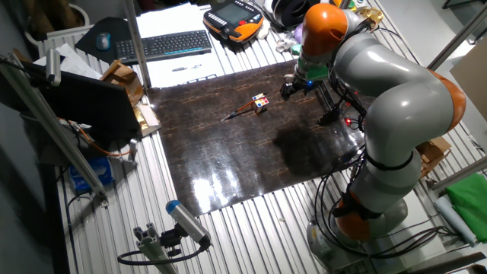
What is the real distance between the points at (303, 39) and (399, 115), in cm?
44.1
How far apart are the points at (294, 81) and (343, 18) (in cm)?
31.2
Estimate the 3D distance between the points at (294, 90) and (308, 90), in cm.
8.5
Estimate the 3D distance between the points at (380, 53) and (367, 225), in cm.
44.9
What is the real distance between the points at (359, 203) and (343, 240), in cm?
13.8
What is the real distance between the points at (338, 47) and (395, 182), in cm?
42.1
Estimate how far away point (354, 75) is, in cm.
84.0
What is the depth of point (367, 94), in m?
0.862
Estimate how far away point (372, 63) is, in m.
0.818
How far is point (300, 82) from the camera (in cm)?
120.6
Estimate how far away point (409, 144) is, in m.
0.726
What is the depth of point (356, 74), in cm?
83.7
